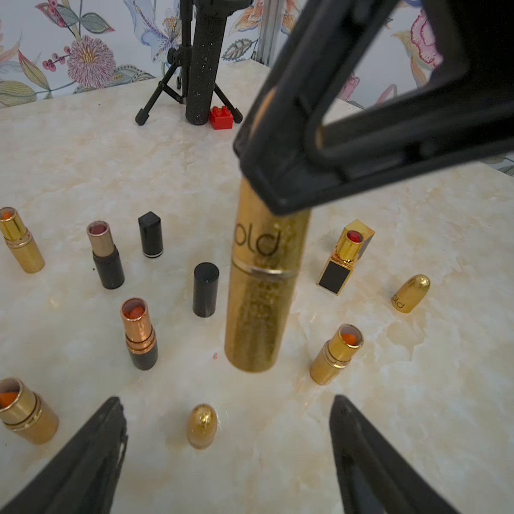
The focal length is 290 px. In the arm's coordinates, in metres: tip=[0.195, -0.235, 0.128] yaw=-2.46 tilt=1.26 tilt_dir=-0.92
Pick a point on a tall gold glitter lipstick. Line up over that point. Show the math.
Tall gold glitter lipstick: pixel (259, 284)
Spot straight below the gripper: (209, 482)
Offset right in the image ~ 0.004 m
Offset up in the image ~ 0.017 m
Image right, in the arm's axes = (cos(yaw), sin(yaw)) = (cos(-2.46), sin(-2.46)) = (-0.777, -0.630)
Image up, in the arm's axes = (-sin(yaw), cos(yaw)) = (0.630, -0.777)
Move = offset right * image right + offset up * image up = 0.004 * (-0.777, -0.630) + 0.017 * (0.630, -0.777) = (0.008, -0.016) m
Target = tip + move = (0.195, -0.235) + (0.008, -0.016) = (0.203, -0.251) m
Length of the move = sqrt(0.008**2 + (-0.016)**2) = 0.018 m
Lined up to begin with (within 0.02 m)? 0.018 < 0.02, so yes
